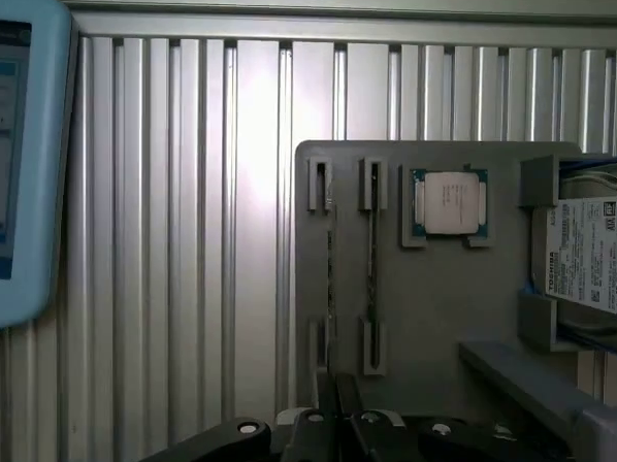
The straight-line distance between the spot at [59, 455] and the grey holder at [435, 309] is 11.6 inches.
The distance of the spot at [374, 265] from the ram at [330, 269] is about 1.2 inches.
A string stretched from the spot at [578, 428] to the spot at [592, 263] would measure 3.9 inches.
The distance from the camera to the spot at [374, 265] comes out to 11.4 inches.
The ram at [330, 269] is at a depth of 11.4 inches.
